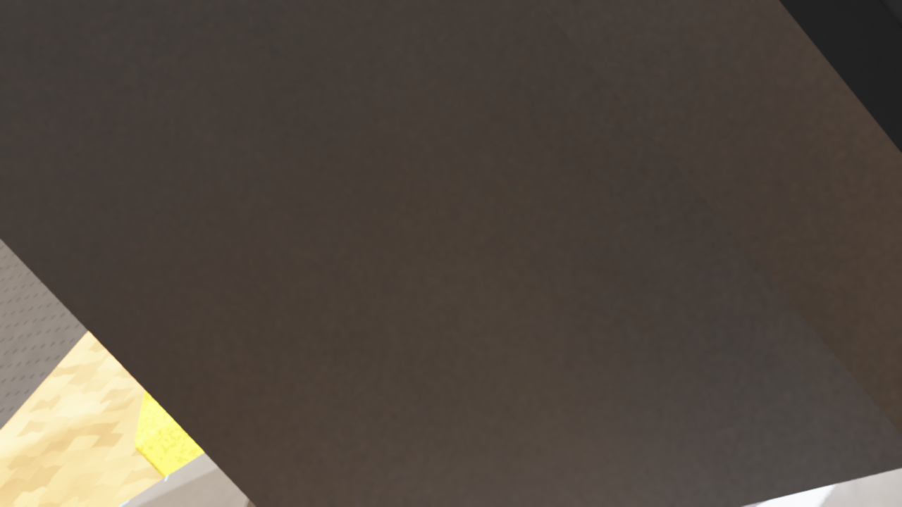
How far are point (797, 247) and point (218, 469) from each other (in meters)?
0.65

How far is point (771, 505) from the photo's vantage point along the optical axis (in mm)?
913

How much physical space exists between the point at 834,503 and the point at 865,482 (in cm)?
1.2

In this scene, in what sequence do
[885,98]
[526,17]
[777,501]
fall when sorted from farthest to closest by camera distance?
[777,501] → [526,17] → [885,98]

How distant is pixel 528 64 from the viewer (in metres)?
0.66

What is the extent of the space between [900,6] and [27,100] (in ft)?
0.90

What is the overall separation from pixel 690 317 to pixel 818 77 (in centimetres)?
12.8

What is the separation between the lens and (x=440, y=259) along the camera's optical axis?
730 millimetres

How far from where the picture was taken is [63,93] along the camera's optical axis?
0.76 m

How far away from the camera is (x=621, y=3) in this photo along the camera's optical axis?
0.60 meters

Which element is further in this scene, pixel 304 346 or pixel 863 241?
pixel 304 346

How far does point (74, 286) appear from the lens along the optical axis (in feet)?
2.69

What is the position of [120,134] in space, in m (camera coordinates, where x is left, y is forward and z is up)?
(0.091, 0.758, 0.033)

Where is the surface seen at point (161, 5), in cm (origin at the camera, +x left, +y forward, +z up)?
(7.5, 71.2, 6.4)

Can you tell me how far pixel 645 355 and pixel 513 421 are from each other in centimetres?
6.1

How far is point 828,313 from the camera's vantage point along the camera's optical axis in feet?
2.08

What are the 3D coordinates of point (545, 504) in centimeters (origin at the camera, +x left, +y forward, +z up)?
(-2.7, 78.5, -7.1)

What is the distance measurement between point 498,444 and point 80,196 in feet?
0.46

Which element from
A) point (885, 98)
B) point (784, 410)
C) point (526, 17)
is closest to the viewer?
point (885, 98)

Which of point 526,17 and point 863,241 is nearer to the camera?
point 863,241

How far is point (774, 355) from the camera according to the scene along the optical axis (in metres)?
0.69

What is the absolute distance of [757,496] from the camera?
0.74 m
